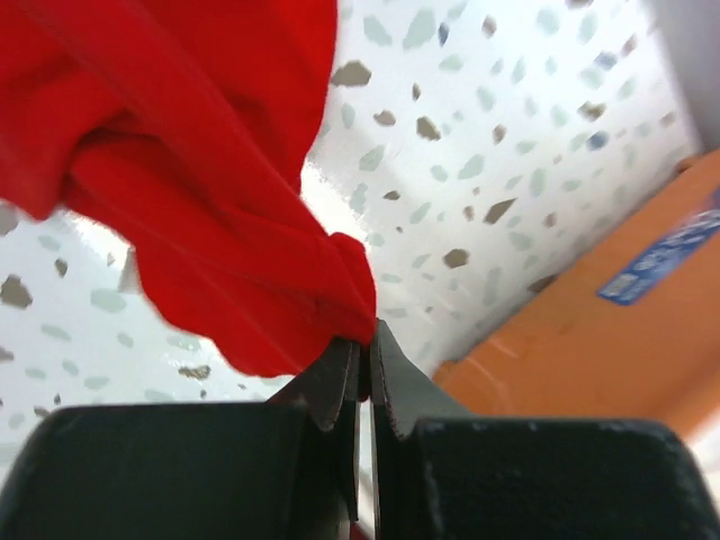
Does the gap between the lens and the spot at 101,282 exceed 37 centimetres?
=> No.
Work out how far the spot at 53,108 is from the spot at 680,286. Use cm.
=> Around 32.4 centimetres.
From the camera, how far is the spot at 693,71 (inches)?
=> I'd say 12.8 inches.
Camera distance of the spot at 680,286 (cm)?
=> That's 23.8 centimetres.
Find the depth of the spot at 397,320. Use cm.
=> Roughly 31.9 centimetres from the viewpoint.
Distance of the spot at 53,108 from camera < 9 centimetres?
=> No.
